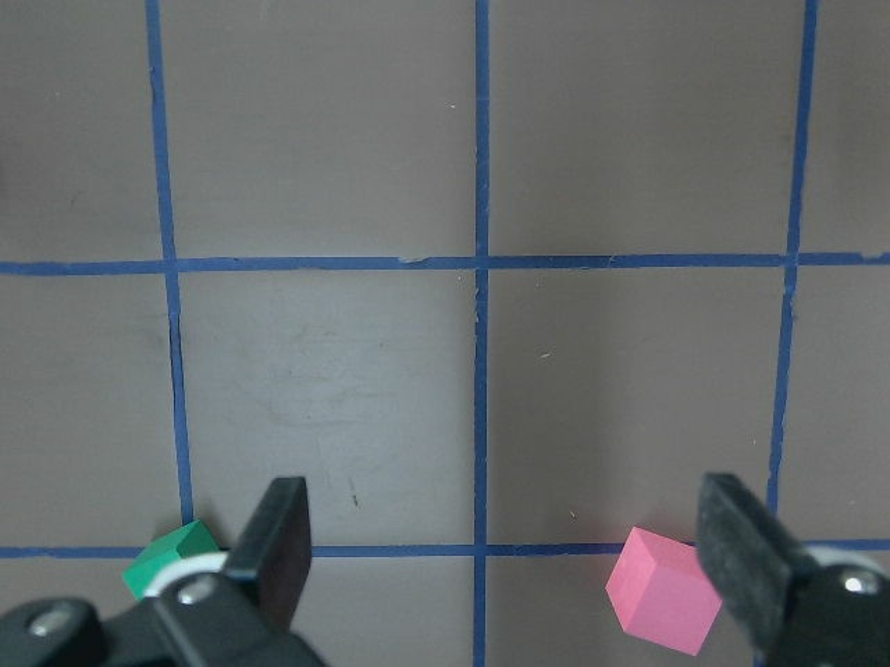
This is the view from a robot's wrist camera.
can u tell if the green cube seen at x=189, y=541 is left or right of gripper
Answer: left
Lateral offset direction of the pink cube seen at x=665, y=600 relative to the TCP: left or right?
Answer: right
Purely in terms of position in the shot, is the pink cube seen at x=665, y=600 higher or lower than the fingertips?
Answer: lower
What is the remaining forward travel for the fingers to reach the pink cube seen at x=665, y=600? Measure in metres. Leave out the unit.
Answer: 0.277
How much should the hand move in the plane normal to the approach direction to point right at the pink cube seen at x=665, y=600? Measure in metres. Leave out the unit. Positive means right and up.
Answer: 0.134, -0.218
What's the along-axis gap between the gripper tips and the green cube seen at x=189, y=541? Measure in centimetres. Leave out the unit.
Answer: 30.5
